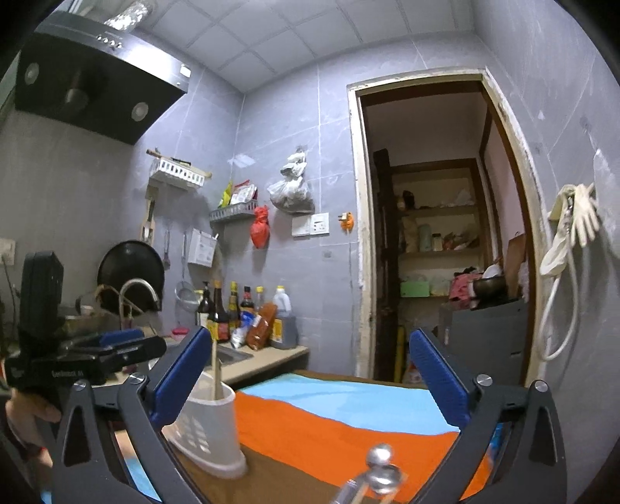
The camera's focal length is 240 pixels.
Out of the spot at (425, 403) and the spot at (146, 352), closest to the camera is the spot at (146, 352).
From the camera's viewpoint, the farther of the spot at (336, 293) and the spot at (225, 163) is the spot at (225, 163).
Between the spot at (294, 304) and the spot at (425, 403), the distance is 69.7 cm.
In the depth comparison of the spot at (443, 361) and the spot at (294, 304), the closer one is the spot at (443, 361).
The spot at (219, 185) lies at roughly 123.0 cm from the camera.
